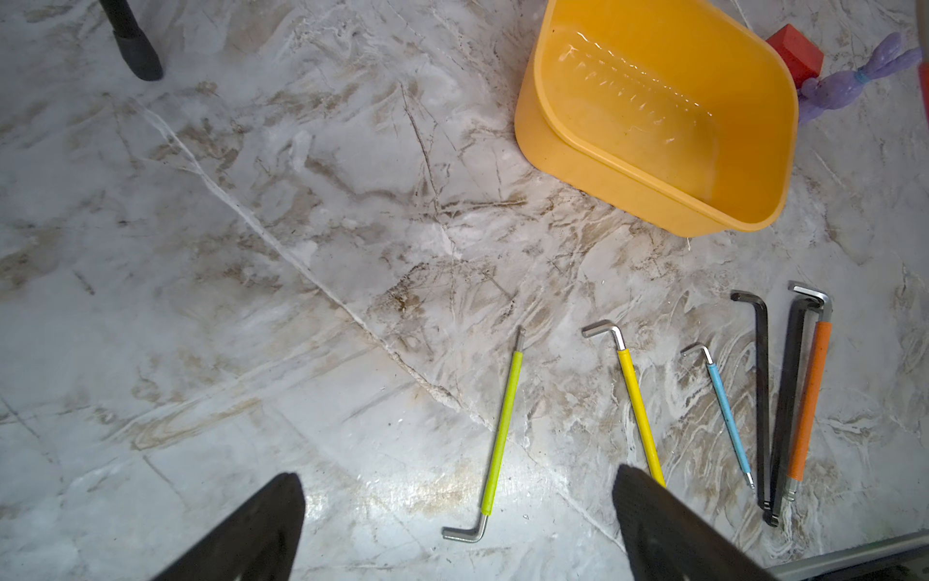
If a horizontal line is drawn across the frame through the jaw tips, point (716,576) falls below it.
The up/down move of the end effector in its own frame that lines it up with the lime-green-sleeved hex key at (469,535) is 0.18 m down.
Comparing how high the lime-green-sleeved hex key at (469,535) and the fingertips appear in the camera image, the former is lower.
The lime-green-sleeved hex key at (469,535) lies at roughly 0.26 m from the camera.
